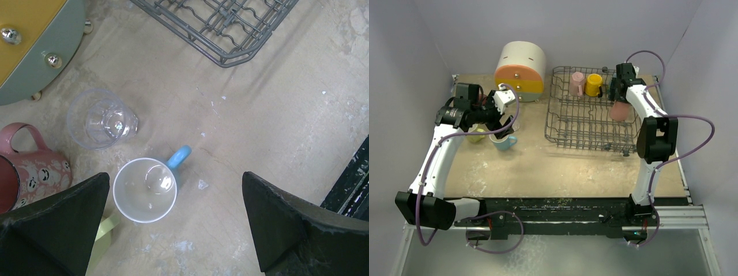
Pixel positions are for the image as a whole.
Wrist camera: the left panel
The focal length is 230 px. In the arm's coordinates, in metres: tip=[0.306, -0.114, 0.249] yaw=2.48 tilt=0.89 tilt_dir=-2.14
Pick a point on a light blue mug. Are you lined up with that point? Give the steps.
Light blue mug: pixel (144, 190)
Where the gripper would land if it went straight down: (197, 162)
Gap right in the image ≈ -0.089 m
Gap up in the image ≈ -0.049 m
Image right, in the arm's axes = (cos(yaw), sin(yaw)) = (cos(2.48), sin(2.48)) = (-0.789, 0.614)
Image up, in the arm's axes = (-sin(yaw), cos(yaw)) = (-0.614, -0.789)
Move = gap right × image right + gap up × image up = -0.089 × (-0.789, 0.614) + (-0.049) × (-0.614, -0.789) = (0.100, -0.016) m
Target = tip + move = (0.306, -0.114) + (0.100, -0.016) = (0.406, -0.130) m
Distance to move = √(0.100² + (-0.016)²) = 0.101 m
Lined up (within 0.02 m)? 0.101 ≥ 0.02, so no
